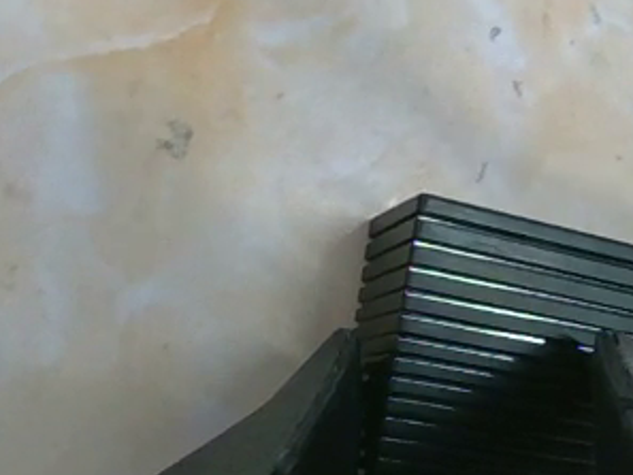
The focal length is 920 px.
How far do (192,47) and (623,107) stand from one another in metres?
0.09

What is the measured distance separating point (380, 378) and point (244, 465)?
5.1 centimetres

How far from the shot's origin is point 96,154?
0.16m

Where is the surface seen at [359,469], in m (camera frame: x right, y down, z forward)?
(0.007, 0.034, 0.137)

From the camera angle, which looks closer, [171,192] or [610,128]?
[171,192]

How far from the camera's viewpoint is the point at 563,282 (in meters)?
0.15

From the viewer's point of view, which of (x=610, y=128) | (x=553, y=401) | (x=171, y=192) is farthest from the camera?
(x=610, y=128)

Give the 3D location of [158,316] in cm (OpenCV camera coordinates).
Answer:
(-2.5, 1.3, 16.2)

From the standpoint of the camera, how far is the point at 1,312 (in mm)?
157

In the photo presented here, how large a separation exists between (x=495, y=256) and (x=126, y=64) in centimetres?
7.3

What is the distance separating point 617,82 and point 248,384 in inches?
3.86

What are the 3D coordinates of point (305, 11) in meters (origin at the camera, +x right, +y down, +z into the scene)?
(-0.001, -0.042, 0.176)

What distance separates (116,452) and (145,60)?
0.219 feet

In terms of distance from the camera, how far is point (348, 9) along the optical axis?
178 millimetres

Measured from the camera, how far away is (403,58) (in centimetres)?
17.8

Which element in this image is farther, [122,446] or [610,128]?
[610,128]

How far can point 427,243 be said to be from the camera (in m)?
0.14

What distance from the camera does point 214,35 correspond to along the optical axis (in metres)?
0.17

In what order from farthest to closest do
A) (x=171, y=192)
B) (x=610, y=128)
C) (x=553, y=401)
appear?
1. (x=610, y=128)
2. (x=171, y=192)
3. (x=553, y=401)

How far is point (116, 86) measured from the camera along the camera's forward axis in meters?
0.17

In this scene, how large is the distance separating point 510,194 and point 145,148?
0.223 feet

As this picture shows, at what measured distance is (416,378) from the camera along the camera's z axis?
5.46 inches
